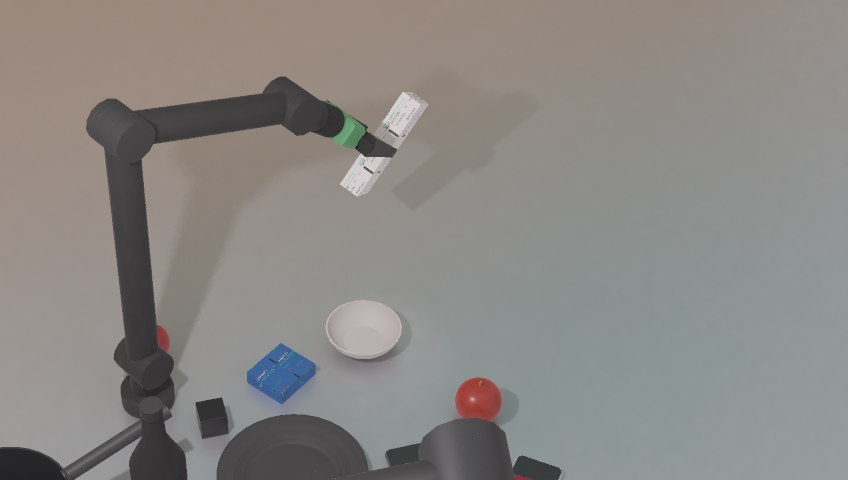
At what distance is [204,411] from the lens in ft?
7.58

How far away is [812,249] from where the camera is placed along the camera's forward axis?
2.70 m

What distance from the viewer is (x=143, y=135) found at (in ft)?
6.57

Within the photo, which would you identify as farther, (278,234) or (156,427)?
(278,234)

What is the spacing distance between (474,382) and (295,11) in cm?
114.1

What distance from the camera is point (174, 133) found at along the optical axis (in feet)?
6.73

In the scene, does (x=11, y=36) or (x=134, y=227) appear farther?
(x=11, y=36)

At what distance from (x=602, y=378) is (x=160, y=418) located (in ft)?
2.59

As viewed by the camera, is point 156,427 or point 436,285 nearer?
point 156,427

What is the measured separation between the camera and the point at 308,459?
229.9 centimetres

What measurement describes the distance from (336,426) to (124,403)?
32.9cm

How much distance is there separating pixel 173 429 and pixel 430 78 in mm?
1006

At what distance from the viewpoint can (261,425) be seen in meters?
2.33

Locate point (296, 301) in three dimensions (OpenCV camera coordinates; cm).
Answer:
(-21.4, 10.3, 255.1)

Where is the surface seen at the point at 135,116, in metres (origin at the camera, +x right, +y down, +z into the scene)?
(-0.379, -0.162, 1.997)

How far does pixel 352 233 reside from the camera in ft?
8.79

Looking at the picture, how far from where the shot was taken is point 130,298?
219.3cm

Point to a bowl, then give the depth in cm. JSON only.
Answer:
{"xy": [363, 329], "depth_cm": 250.4}
